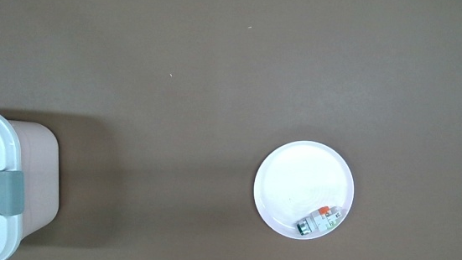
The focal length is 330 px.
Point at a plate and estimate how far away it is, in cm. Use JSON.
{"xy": [304, 176], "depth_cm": 60.9}
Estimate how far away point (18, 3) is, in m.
0.579
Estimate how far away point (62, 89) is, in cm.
59.6
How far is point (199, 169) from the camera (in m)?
0.613
